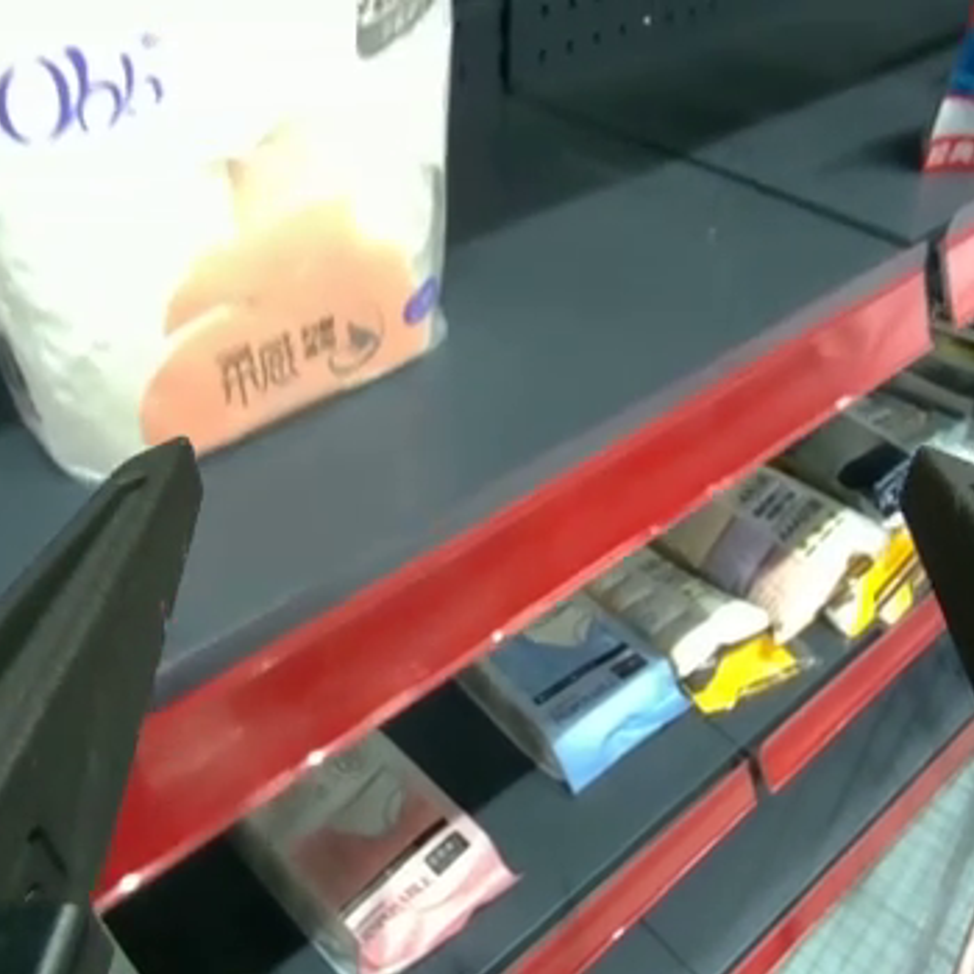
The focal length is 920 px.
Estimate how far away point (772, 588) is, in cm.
76.8
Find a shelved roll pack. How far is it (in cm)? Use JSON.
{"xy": [176, 151], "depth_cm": 25.1}
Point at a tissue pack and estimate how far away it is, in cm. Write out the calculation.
Position in the image: (574, 685)
Opposite edges: (516, 738), (640, 639)
Apparent size = sqrt((640 - 516)^2 + (738 - 639)^2) = 159 px
Real size ≈ 12.7 cm
Depth = focal length * real size / apparent size = 920 * 12.7 / 159 = 73.5 cm
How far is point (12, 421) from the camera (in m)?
0.339
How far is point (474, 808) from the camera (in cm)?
68.1
